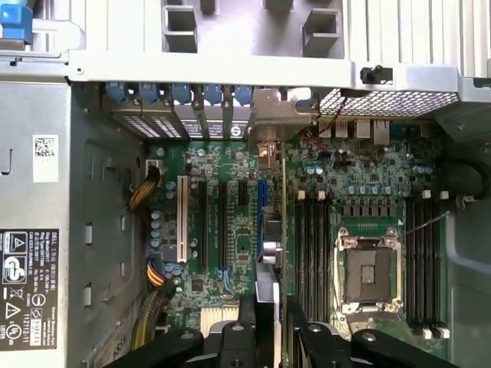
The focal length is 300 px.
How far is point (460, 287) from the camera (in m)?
0.32
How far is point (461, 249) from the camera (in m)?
0.32
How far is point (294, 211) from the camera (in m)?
0.32
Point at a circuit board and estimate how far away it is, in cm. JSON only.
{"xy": [365, 180], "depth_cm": 32.8}
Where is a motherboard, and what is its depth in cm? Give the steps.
Location: (360, 271)
Endpoints: (148, 242), (442, 240)
Span in the image = sqrt((442 - 148)**2 + (242 - 240)**2) = 294 px
Real span ~ 31.5 cm
Distance from the camera = focal length * real span / span in the image = 300 * 31.5 / 294 = 32.1 cm
